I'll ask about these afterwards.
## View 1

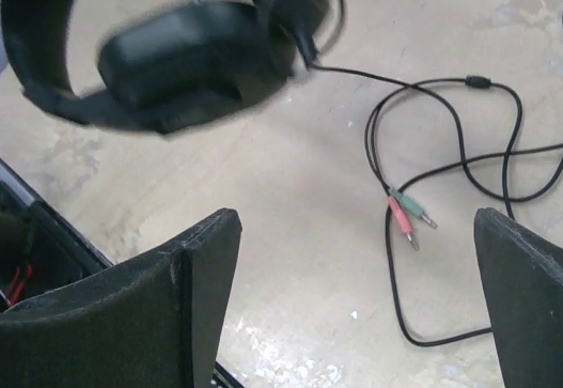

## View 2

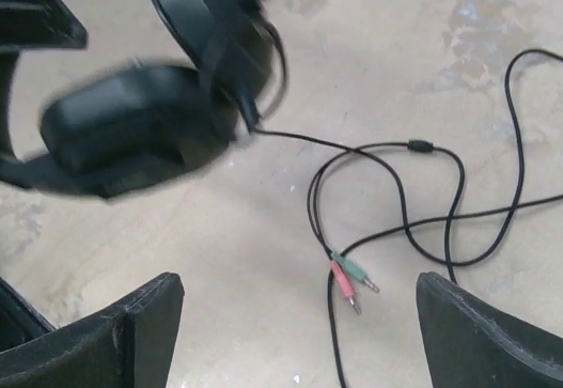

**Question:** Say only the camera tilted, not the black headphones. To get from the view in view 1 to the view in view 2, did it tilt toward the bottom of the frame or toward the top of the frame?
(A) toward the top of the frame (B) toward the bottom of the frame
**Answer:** (A)

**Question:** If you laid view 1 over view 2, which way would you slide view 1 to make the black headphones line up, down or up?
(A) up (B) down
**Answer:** (B)

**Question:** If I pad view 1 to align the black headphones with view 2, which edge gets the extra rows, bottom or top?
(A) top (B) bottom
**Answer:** (A)

